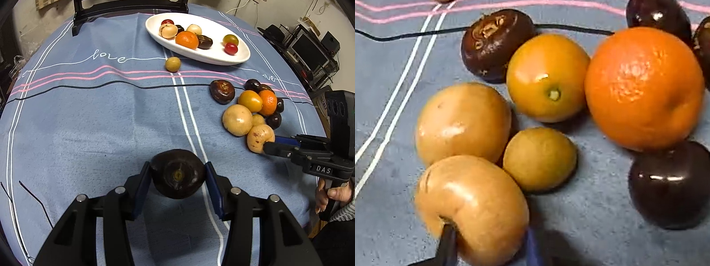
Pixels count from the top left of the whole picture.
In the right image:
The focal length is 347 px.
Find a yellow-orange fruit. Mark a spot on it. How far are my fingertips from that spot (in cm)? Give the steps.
Where the fingertips would meet: at (497, 242), depth: about 12.9 cm
Yellow-orange fruit: at (548, 77), depth: about 12.7 cm
Forward = object depth - fingertip depth = 12.7 - 12.9 = -0.2 cm
Right of the fingertips: about 1.9 cm
Down from the fingertips: about -6.3 cm
Distance = sqrt(forward^2 + right^2 + down^2) = sqrt((-0.2)^2 + 1.9^2 + (-6.3)^2) = 6.6 cm
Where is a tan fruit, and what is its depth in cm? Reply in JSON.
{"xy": [473, 208], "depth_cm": 11.7}
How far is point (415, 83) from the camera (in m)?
0.212
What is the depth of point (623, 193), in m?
0.127
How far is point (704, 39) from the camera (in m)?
0.121
